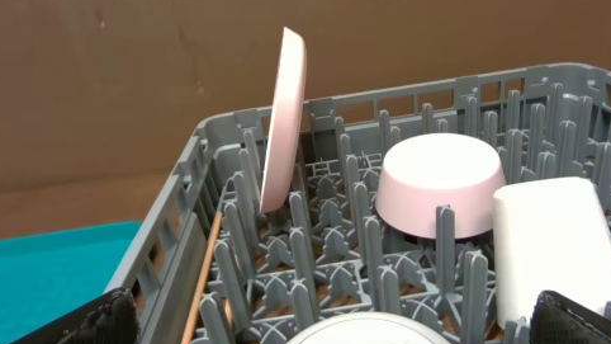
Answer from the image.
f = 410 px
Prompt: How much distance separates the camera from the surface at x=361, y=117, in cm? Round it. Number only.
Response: 54

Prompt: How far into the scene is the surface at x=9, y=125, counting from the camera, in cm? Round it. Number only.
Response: 64

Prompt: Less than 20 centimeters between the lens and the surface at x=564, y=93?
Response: No.

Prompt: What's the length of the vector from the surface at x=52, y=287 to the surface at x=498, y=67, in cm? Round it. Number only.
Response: 61

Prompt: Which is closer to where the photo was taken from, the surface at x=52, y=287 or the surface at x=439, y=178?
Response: surface at x=439, y=178

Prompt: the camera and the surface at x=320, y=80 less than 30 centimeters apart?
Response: No.

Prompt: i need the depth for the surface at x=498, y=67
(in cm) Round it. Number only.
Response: 58

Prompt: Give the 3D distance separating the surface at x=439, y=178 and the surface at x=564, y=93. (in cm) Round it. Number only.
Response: 30

